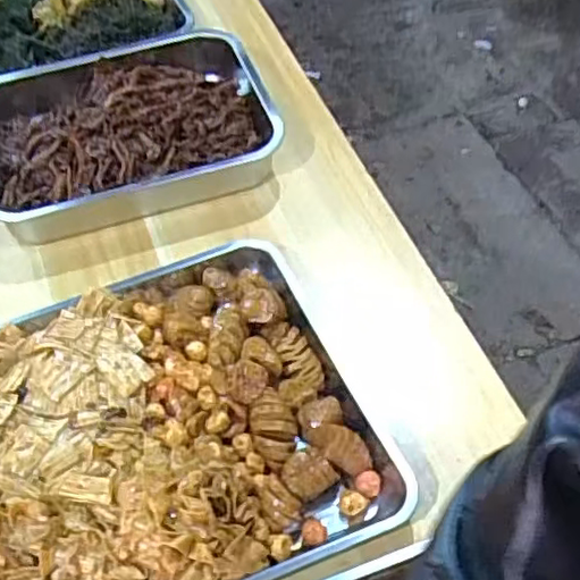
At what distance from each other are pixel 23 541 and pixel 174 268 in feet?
1.22

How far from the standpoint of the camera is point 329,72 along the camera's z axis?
2431 millimetres

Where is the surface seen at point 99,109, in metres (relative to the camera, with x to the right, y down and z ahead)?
(-0.259, -0.237, 1.002)

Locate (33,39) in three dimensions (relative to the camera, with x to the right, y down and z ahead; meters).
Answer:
(-0.403, -0.382, 1.172)

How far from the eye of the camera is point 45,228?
0.93 m

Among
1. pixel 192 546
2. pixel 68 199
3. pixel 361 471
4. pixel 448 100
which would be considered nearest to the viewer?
pixel 192 546

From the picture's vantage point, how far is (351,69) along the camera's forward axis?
243.1 centimetres

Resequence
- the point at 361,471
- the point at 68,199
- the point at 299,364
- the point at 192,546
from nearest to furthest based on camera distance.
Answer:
the point at 192,546, the point at 361,471, the point at 299,364, the point at 68,199

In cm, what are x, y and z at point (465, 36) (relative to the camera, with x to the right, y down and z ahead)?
(55.8, -78.7, 249.5)

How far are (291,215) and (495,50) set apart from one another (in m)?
1.77

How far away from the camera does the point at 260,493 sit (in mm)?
666

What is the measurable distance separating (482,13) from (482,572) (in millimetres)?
2526

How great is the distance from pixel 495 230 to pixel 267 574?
1.53 metres

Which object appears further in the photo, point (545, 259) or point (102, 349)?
point (545, 259)

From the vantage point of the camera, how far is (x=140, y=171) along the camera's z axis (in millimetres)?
939

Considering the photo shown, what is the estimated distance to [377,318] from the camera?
83.1cm

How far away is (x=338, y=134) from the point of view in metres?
1.05

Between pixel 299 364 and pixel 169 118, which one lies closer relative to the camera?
pixel 299 364

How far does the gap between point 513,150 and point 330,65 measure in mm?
676

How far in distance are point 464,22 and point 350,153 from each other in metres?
1.73

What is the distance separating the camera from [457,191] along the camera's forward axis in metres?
2.05

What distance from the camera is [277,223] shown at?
3.110 feet

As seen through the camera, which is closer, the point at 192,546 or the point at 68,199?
the point at 192,546
